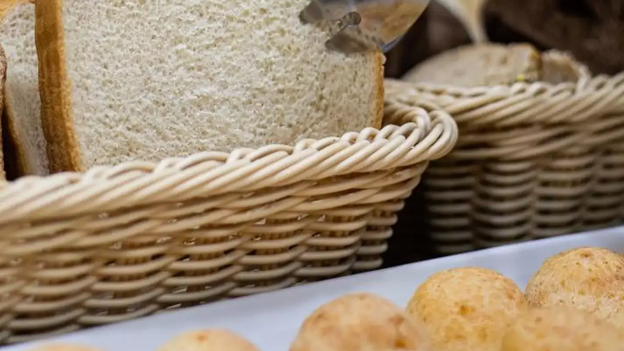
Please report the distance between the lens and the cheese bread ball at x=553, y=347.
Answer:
Around 54.7 cm.
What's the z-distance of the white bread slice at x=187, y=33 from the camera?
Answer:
66.5 cm.
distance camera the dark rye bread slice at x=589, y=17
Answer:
About 77.0 cm.
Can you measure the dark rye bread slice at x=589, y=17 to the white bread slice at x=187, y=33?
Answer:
roughly 19.1 cm
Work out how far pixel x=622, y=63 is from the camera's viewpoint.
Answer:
74.1 cm, roughly.
